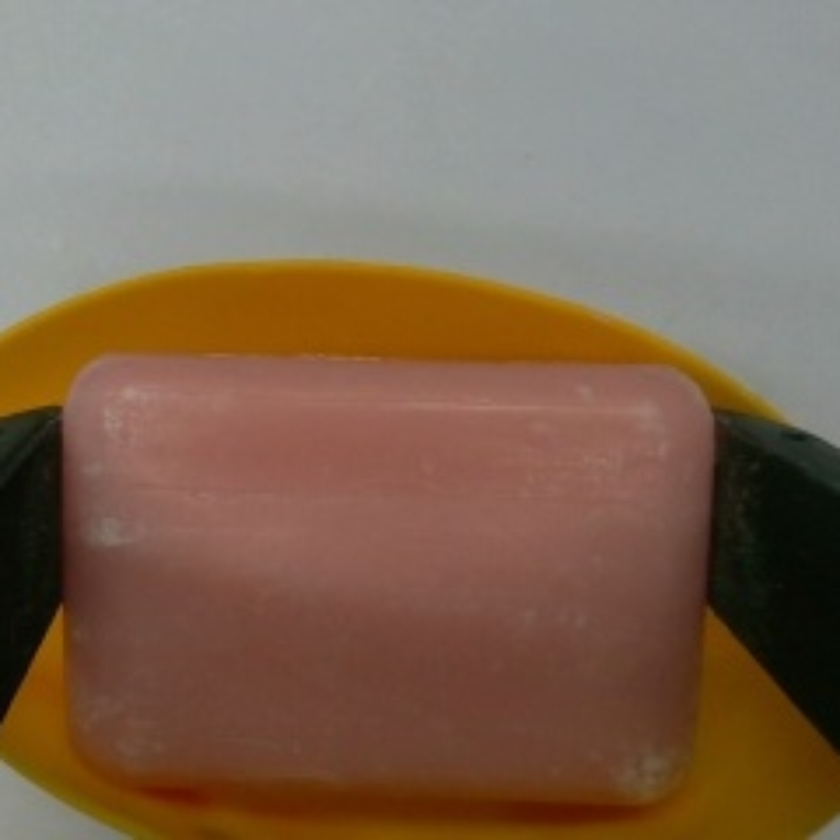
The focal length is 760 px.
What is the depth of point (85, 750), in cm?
8.1
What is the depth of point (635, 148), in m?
0.174
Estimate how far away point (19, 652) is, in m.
0.078
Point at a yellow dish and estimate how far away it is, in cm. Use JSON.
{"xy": [771, 782], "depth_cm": 7.4}
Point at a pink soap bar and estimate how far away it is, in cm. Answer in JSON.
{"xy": [383, 589], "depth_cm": 7.8}
